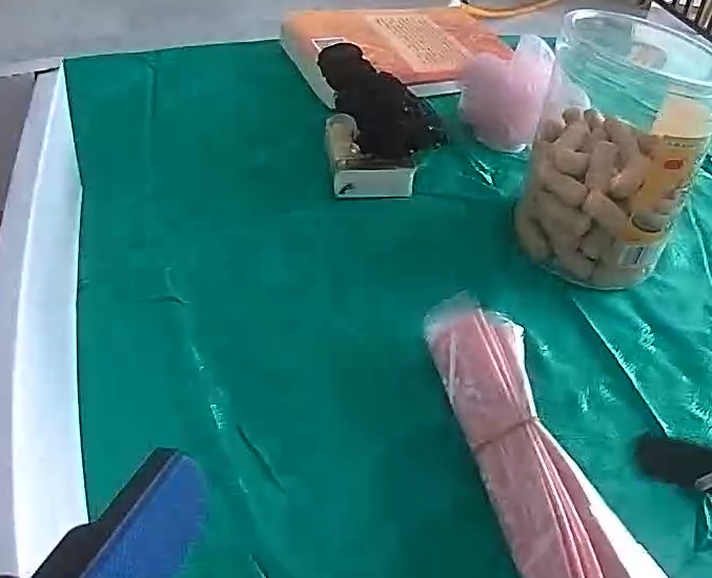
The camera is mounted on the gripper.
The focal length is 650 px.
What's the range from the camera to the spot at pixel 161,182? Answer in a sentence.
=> I'd say 45.9 cm.
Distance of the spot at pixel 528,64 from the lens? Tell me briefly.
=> Approximately 48.0 cm.
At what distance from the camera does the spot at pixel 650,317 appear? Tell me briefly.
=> About 39.6 cm.
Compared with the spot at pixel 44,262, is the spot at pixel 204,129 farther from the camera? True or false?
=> True.
